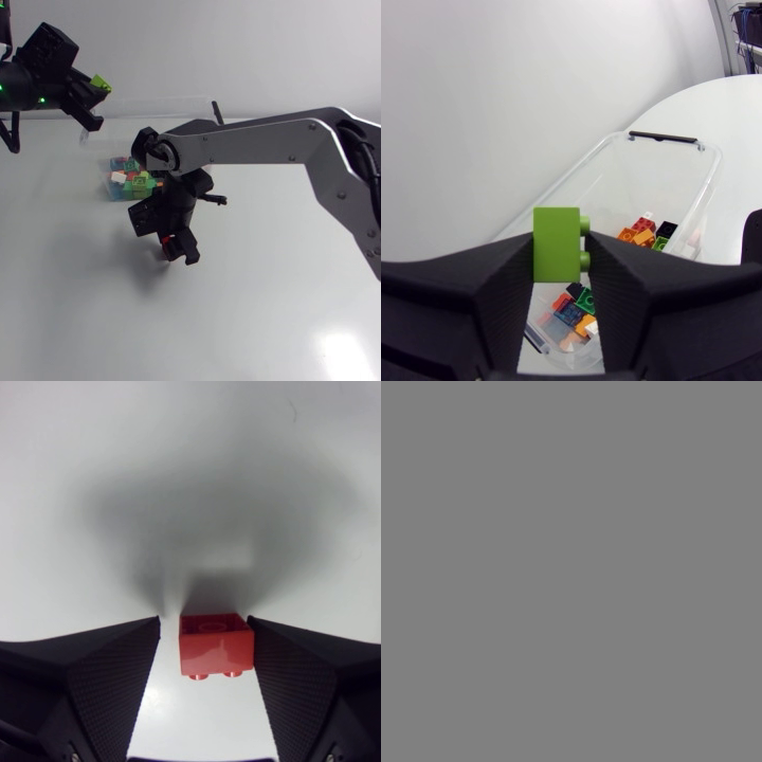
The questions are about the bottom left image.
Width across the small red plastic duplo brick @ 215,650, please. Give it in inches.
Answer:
That'd be about 1.4in.
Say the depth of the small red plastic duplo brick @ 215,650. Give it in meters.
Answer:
I'd say 0.105m.
